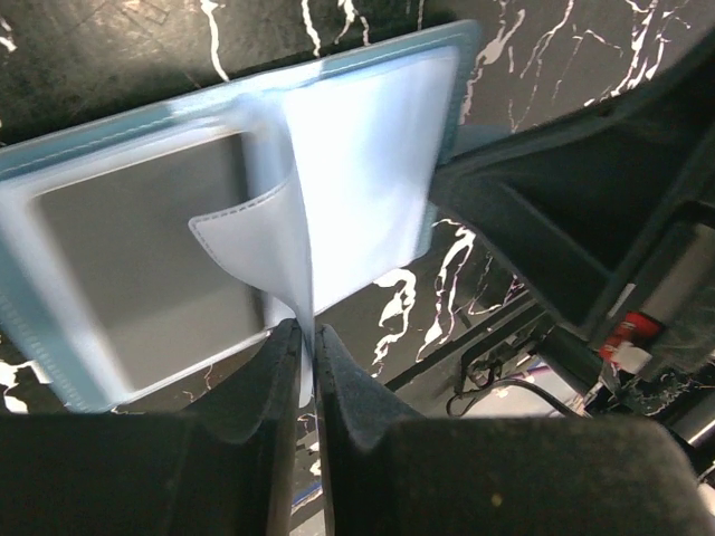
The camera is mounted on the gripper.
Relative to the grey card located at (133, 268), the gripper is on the right.
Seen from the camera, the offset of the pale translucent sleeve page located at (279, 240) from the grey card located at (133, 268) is 4.0 cm right, 0.9 cm up and 1.9 cm forward.
